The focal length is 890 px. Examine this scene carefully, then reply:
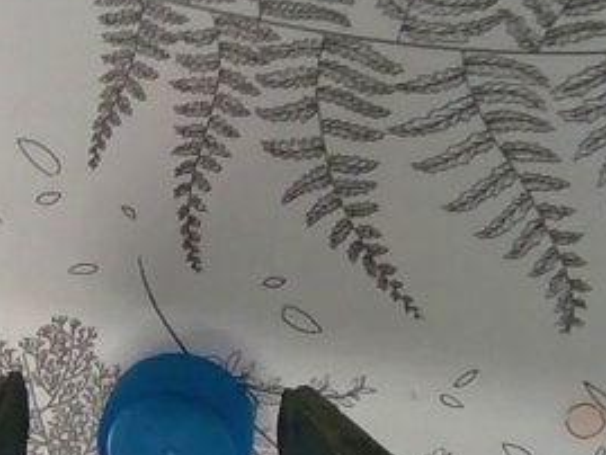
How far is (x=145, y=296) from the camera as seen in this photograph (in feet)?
0.57

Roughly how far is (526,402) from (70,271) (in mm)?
93

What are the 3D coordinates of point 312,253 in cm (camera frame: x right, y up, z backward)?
(0.1, -0.5, -17.2)

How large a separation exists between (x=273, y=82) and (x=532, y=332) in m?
0.07

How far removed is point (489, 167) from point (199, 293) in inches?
2.32

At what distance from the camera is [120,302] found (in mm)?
173

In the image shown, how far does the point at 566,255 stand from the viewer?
6.86 inches

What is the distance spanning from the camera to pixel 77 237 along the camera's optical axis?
0.558 feet

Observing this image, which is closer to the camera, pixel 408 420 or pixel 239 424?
pixel 239 424

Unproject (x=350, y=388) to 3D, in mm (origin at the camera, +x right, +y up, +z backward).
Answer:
(9, -32, -178)

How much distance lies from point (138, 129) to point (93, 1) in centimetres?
2.5

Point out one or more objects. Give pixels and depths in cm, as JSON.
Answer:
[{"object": "blue cap", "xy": [179, 433], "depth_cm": 13.8}]

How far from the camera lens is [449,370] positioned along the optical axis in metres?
0.18

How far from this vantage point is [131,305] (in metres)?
0.17

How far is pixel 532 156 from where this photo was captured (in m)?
0.17

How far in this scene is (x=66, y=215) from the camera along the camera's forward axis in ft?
0.56
